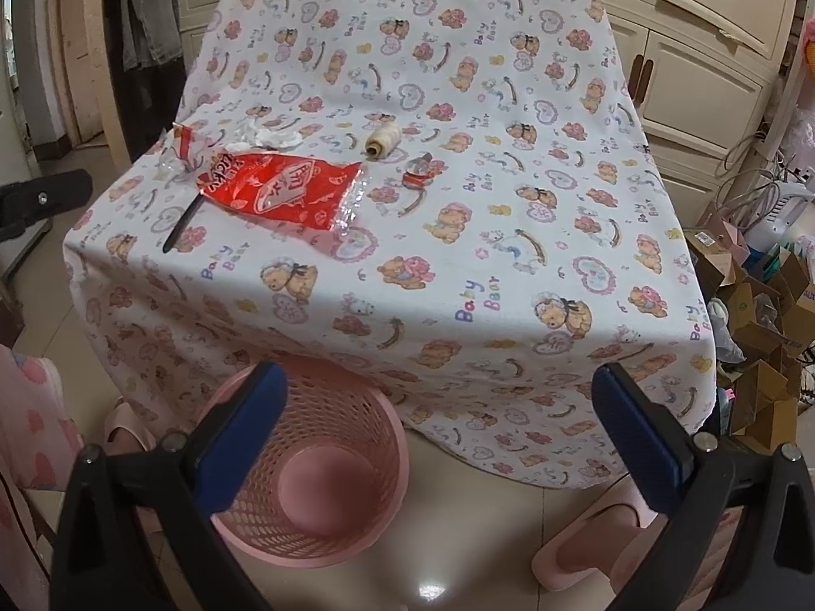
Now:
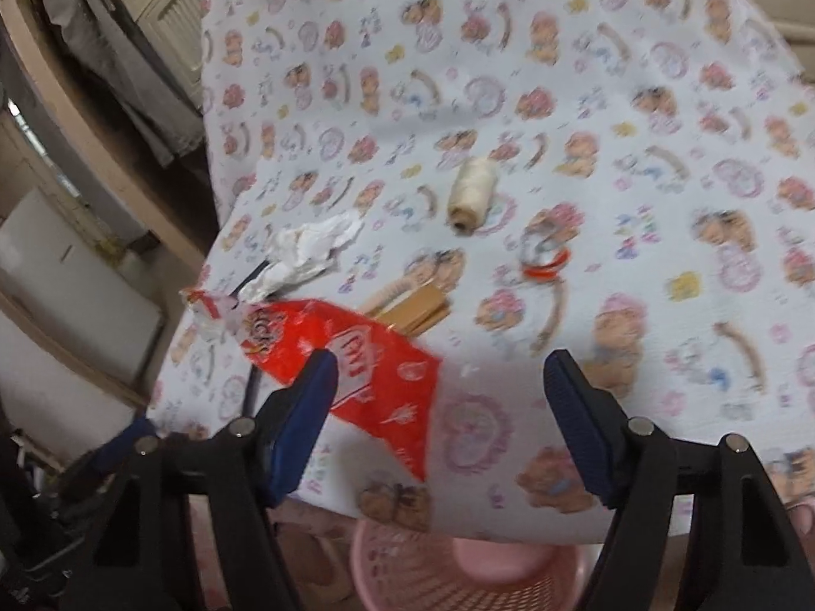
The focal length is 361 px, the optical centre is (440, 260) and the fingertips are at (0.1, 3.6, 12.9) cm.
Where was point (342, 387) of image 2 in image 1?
[280, 196]
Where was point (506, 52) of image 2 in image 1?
[436, 74]
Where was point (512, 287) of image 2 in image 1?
[394, 187]
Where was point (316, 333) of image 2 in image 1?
[266, 172]
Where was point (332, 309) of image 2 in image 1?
[286, 156]
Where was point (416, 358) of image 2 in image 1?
[342, 173]
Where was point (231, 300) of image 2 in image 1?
[210, 142]
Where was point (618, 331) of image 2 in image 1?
[453, 217]
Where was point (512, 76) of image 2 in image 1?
[433, 90]
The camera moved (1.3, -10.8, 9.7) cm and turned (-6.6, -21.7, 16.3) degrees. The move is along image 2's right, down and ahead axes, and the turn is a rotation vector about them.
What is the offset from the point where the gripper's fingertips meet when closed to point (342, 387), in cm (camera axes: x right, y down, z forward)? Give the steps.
In image 1: (280, 196)
Lens distortion: small
Without the rotation = (280, 196) rotated by (6.6, 21.7, -16.3) degrees = (407, 186)
Shift in y = 186 - 387 = -201 px
Pixels from centre = 186 - 260 = -74 px
Depth = (focal length * move down - pixels from centre * move ahead) / shift = (361 * (-10.8) - (-74) * 9.7) / (-201) = (-3898.8 - (-717.8)) / (-201) = -3181 / (-201) = 15.8 cm
Right of the camera ~ -4.6 cm
Down from the camera ~ 6.0 cm
Offset = (right, down, depth) - fingertips = (-4.6, 6.0, 15.8) - (0.1, 3.6, 12.9) = (-4.7, 2.4, 2.9) cm
Between the fingers? no
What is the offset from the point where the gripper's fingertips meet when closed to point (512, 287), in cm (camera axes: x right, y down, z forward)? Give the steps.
In image 1: (394, 187)
Lens distortion: small
Without the rotation = (394, 187) rotated by (6.6, 21.7, -16.3) degrees = (506, 138)
Shift in y = 138 - 287 = -149 px
Pixels from centre = 138 - 260 = -122 px
Depth = (focal length * move down - pixels from centre * move ahead) / shift = (361 * (-10.8) - (-122) * 9.7) / (-149) = (-3898.8 - (-1183.4)) / (-149) = -2715.4 / (-149) = 18.2 cm
Right of the camera = (x - centre x) * depth / focal length = (512 - 440) * 18.2 / 361 = 3.6 cm
Down from the camera = (y - centre y) * depth / focal length = (287 - 260) * 18.2 / 361 = 1.4 cm
Offset = (right, down, depth) - fingertips = (3.6, 1.4, 18.2) - (0.1, 3.6, 12.9) = (3.5, -2.2, 5.3) cm
Between the fingers? no
